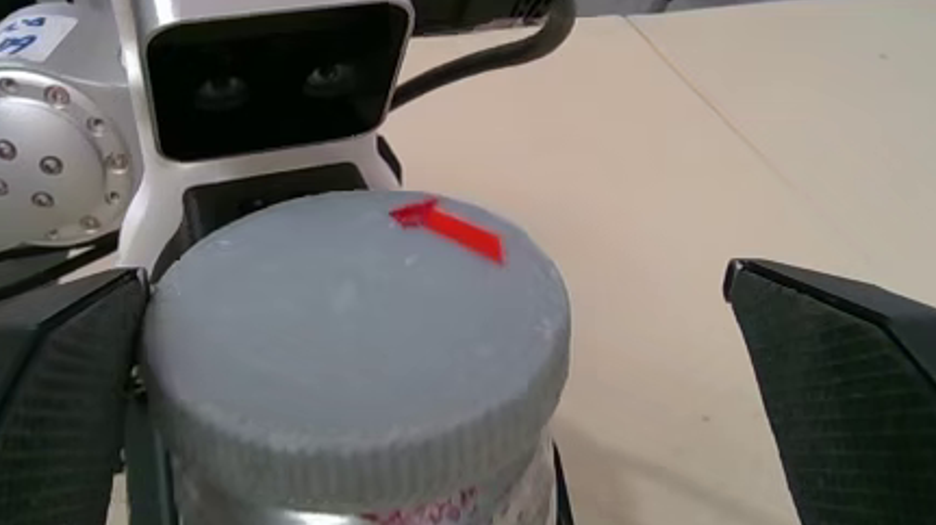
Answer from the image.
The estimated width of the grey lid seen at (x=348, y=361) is 4.5 cm.
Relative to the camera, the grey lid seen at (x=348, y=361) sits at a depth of 8.7 cm.
